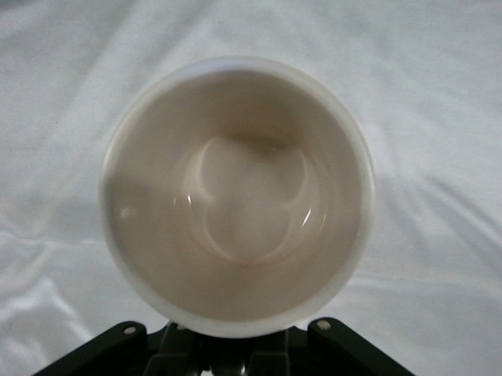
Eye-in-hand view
the white mug width (real) ... 93 mm
the white mug distance to camera ... 156 mm
